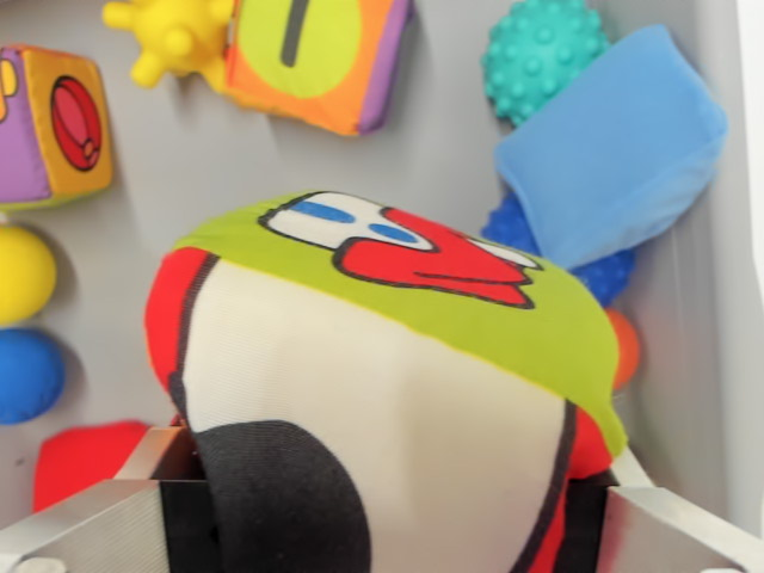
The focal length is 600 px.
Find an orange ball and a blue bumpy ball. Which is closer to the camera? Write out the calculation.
Orange ball: pixel (629, 345), depth ≈ 36.8 cm
Blue bumpy ball: pixel (542, 44), depth ≈ 31.0 cm
Compare the depths: 31.0 < 36.8
Closer to the camera: blue bumpy ball
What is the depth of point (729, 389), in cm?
31.1
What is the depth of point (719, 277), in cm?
29.4
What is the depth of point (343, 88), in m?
0.30
